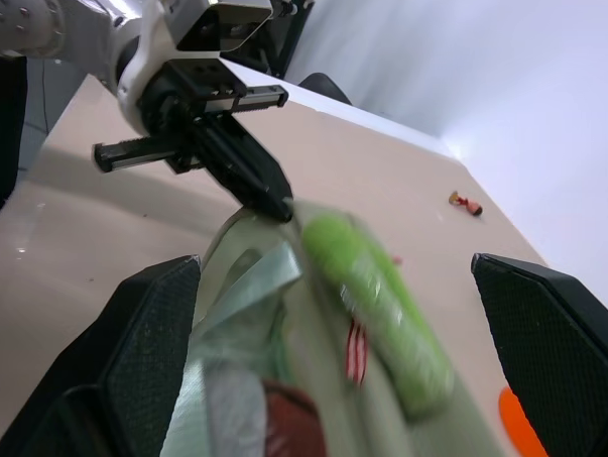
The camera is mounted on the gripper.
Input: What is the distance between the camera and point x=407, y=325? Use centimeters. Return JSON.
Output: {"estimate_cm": 15.1}
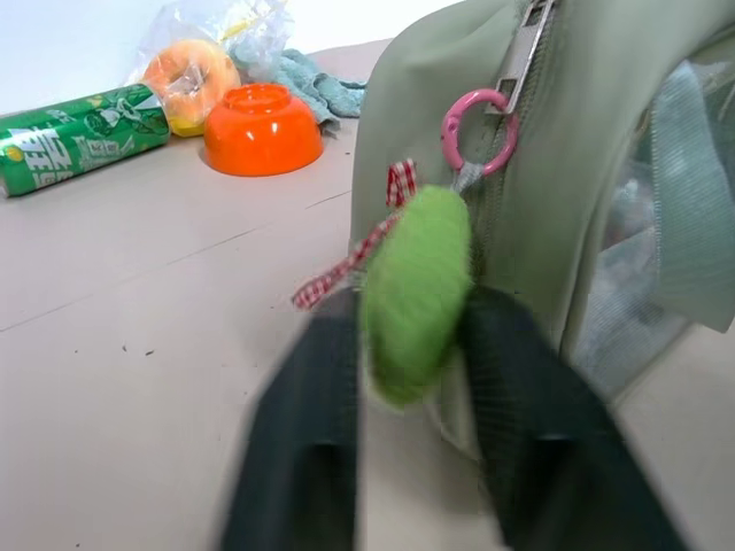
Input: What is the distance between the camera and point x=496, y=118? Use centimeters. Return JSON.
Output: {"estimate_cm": 11.1}
